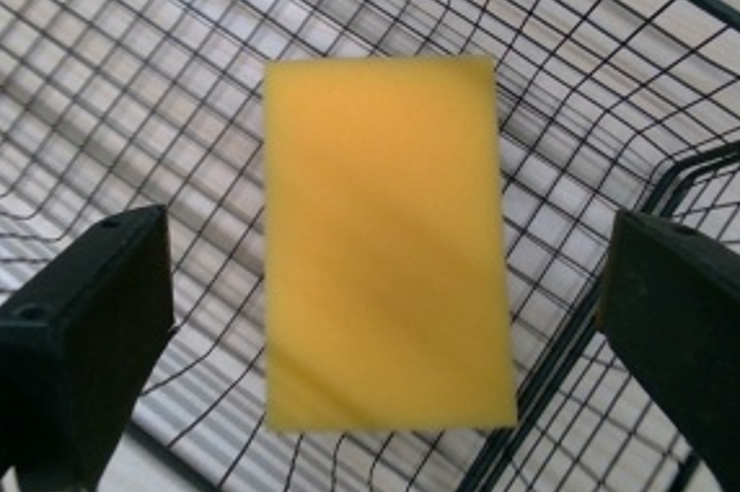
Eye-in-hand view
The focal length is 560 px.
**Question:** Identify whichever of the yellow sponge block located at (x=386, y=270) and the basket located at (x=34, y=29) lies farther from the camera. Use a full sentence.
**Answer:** Of the pair the yellow sponge block located at (x=386, y=270) and the basket located at (x=34, y=29), the one farther out is the basket.

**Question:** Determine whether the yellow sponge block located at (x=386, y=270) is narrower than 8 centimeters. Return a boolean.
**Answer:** true

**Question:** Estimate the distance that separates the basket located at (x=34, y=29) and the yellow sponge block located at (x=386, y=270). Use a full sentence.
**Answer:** The basket located at (x=34, y=29) and the yellow sponge block located at (x=386, y=270) are 15.8 centimeters apart.

